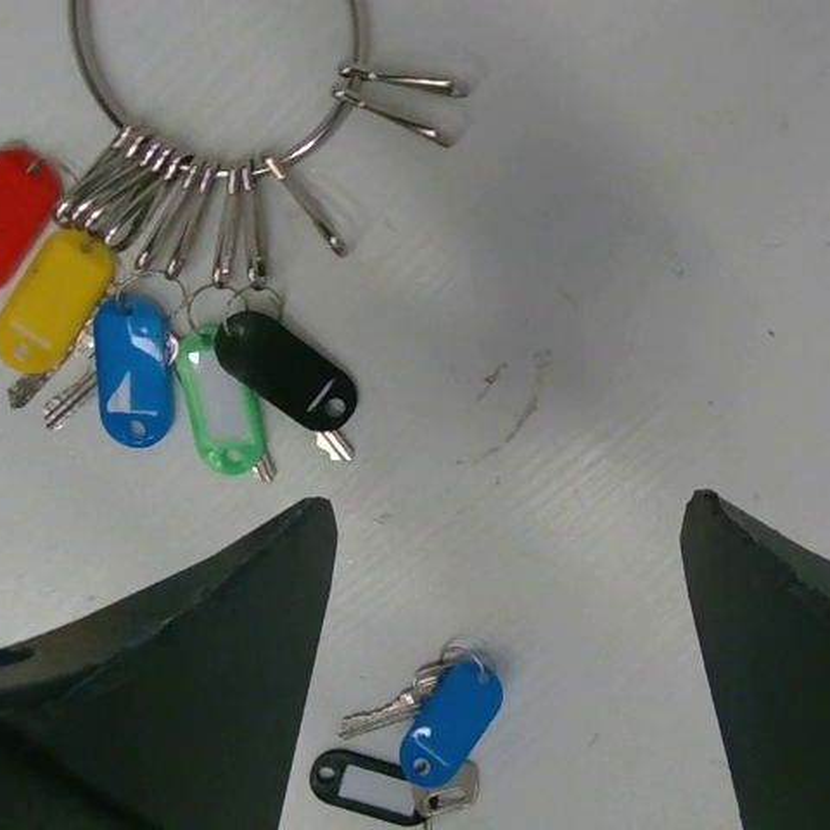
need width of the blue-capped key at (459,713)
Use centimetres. 2.2 centimetres or so.
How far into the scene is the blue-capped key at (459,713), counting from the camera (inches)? 10.2 inches, roughly.
